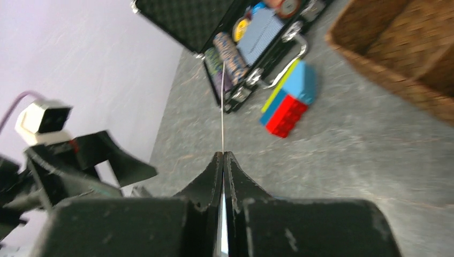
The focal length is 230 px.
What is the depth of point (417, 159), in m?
0.227
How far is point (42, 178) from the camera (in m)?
0.269
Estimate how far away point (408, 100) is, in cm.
22.6
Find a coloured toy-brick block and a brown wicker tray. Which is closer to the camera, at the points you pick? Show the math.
Coloured toy-brick block: at (300, 84), depth ≈ 32.8 cm
Brown wicker tray: at (391, 35), depth ≈ 27.3 cm
Comparison: 27.3 < 32.8
Answer: brown wicker tray
